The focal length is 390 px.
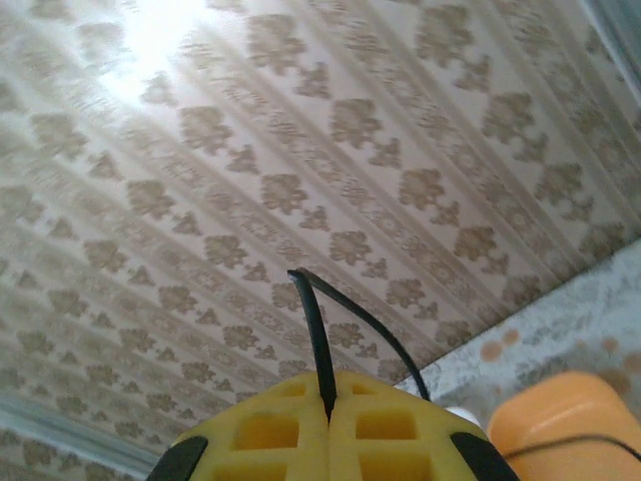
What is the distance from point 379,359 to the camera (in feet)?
2.464

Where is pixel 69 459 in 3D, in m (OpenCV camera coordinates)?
(-0.561, 0.484, 0.854)

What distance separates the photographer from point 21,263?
62.9 centimetres

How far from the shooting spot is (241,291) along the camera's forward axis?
661mm

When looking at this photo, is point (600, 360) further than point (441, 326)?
No

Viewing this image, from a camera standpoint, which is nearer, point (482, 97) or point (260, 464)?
point (260, 464)

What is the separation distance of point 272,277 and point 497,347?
1.284 feet

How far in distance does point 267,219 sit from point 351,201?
126 mm

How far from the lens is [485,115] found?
494 millimetres

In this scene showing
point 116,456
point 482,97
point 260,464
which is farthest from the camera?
point 116,456

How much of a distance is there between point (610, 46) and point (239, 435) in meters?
0.571

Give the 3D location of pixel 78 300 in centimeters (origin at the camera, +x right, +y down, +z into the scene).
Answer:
(-42.6, 10.4, 67.4)

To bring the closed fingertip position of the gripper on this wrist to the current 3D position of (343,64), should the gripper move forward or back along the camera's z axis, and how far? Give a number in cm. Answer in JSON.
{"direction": "forward", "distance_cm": 37.0}

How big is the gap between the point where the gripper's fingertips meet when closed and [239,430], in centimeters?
3.1

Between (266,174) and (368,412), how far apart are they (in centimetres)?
49.6

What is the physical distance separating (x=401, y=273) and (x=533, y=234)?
20.9 centimetres

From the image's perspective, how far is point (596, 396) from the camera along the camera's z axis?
47.6 centimetres

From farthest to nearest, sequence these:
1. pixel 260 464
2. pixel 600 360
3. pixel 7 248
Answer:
pixel 7 248
pixel 600 360
pixel 260 464

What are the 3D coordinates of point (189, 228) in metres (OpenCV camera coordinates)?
(-0.203, -0.017, 0.594)

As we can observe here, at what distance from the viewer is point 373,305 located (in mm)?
676

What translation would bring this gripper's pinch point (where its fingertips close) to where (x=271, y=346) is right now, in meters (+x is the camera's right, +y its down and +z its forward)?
(-0.098, 0.164, 0.642)

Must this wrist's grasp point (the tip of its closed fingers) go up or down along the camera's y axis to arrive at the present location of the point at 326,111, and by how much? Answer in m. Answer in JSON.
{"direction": "up", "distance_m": 0.198}

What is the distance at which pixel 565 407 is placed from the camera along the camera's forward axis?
1.646ft

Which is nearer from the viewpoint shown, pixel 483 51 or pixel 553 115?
pixel 483 51

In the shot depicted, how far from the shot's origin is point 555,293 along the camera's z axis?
627 mm

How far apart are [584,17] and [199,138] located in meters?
0.477

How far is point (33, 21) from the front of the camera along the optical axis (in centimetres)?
43.9
